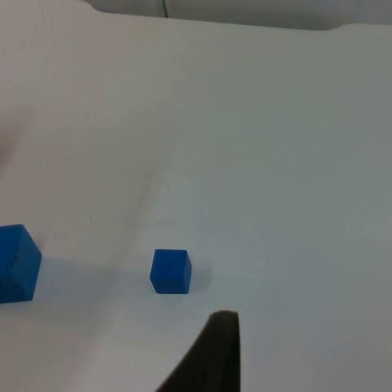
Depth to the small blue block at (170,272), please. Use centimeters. 35.9 centimetres
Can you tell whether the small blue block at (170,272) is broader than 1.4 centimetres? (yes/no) yes
